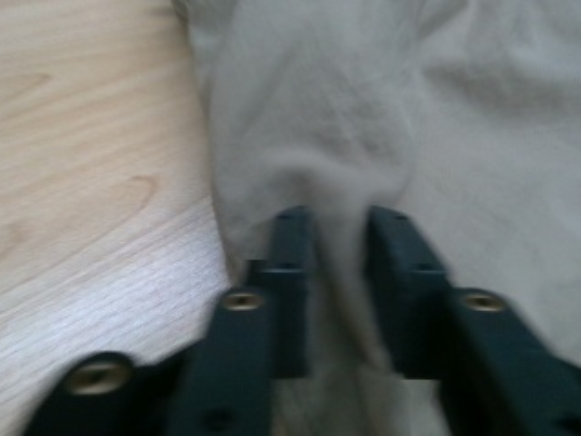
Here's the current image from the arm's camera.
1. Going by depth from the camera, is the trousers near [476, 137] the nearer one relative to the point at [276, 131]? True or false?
false
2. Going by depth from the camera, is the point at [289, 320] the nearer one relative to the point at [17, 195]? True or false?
true
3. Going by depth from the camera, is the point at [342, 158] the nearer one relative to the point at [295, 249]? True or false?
false
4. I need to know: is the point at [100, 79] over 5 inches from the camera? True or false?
true
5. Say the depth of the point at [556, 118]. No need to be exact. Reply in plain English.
The camera is 6 inches from the point at [556, 118].
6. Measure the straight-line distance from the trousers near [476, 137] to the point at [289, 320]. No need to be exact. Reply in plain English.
Close to 5 inches.
